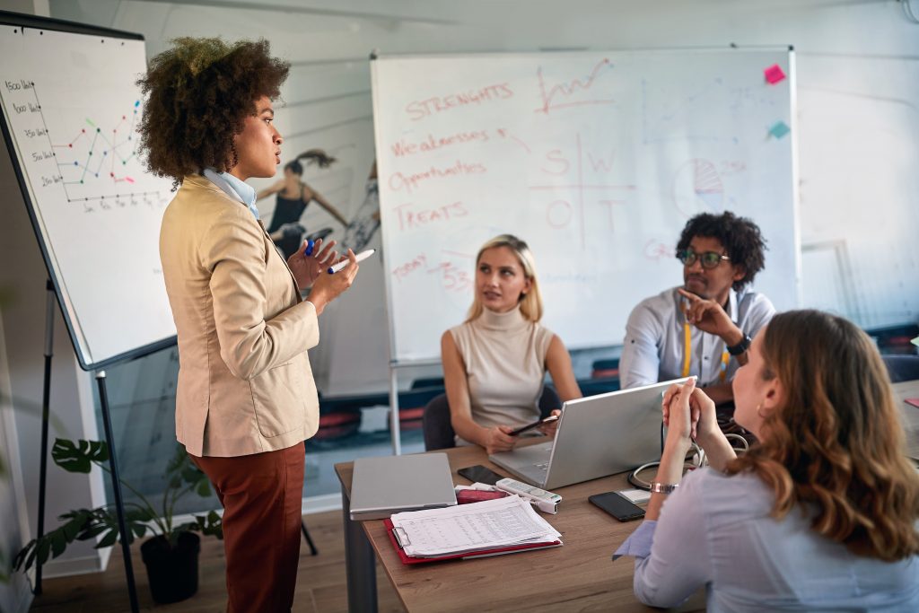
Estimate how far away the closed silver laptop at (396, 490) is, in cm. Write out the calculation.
Edges: (350, 491), (453, 480)
True size across the view ≈ 21.5 cm
Size in the image = √((453 - 350)² + (491 - 480)²) = 104 px
Focal length ≈ 780 px
Depth = focal length × true size / size in the image = 780 × 21.5 / 104 = 161.2 cm
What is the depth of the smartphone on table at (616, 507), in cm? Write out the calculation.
Edges: (588, 498), (644, 513)
True size across the view ≈ 11.5 cm
Size in the image = √((644 - 588)² + (513 - 498)²) = 58 px
Depth = focal length × true size / size in the image = 780 × 11.5 / 58 = 154.7 cm
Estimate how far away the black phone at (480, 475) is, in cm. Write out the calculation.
Edges: (457, 473), (504, 477)
True size across the view ≈ 10.6 cm
Size in the image = √((504 - 457)² + (477 - 473)²) = 47 px
Depth = focal length × true size / size in the image = 780 × 10.6 / 47 = 175.9 cm
